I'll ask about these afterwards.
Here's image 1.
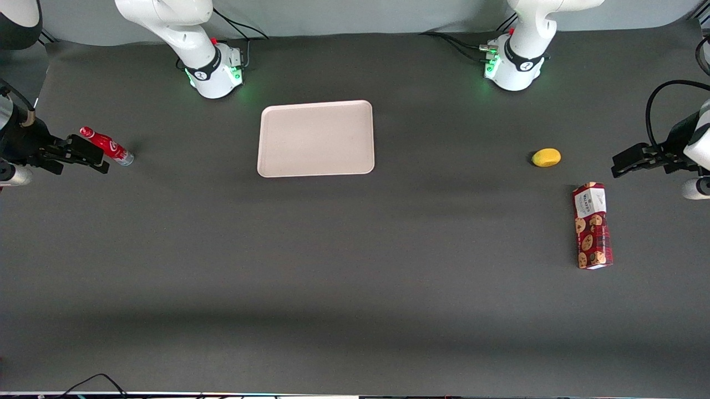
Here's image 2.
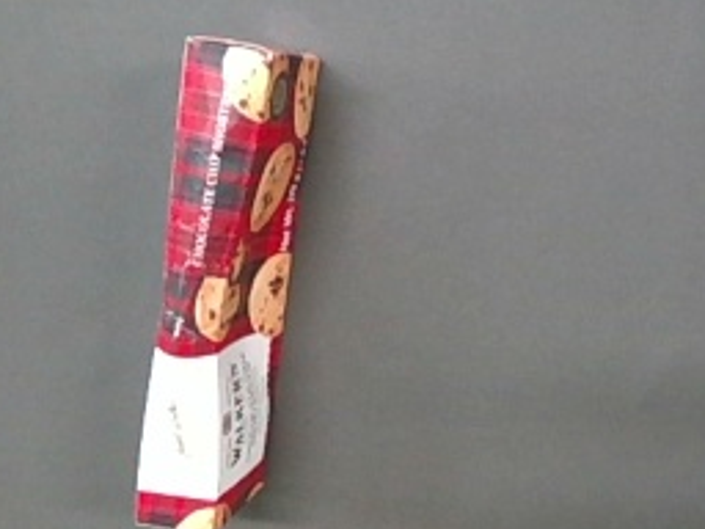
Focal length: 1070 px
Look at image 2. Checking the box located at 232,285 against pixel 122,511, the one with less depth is the box located at 232,285.
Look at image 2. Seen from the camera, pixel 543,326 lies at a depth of 22 in.
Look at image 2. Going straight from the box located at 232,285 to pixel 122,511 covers 7 in.
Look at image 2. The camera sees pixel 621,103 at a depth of 21 in.
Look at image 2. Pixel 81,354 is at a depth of 23 in.
